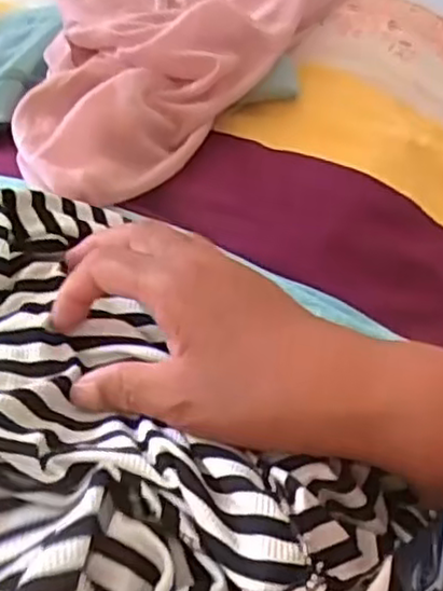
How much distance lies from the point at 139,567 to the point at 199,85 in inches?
12.20

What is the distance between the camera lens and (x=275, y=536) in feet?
0.822

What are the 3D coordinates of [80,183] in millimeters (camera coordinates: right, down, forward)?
(-80, -64, 418)

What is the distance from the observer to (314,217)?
0.451 metres

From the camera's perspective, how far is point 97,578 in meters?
0.260

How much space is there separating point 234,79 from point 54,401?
0.894 ft

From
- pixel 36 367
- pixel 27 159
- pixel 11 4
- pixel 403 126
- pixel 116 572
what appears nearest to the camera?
pixel 116 572

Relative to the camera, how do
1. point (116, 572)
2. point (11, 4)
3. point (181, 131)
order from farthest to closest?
1. point (11, 4)
2. point (181, 131)
3. point (116, 572)

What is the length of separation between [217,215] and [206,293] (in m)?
0.159

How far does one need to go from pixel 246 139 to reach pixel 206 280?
0.738ft

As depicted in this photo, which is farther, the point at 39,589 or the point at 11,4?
the point at 11,4

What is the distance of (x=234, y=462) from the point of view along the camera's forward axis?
275 mm

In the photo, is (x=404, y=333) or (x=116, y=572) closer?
(x=116, y=572)

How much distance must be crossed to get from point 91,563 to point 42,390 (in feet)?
0.264

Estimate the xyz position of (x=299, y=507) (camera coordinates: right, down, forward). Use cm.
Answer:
(2.7, 7.4, 26.2)

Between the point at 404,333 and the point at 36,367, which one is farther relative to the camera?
the point at 404,333

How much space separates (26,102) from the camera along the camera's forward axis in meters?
0.457

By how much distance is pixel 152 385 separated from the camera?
29.7 centimetres

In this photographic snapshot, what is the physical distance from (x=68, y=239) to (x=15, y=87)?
171mm

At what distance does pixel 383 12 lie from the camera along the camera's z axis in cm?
62.7

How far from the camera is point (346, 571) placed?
0.267 m

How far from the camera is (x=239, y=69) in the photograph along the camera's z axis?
0.503m

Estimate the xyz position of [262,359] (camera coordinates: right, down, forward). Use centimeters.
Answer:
(1.5, 2.4, 27.6)
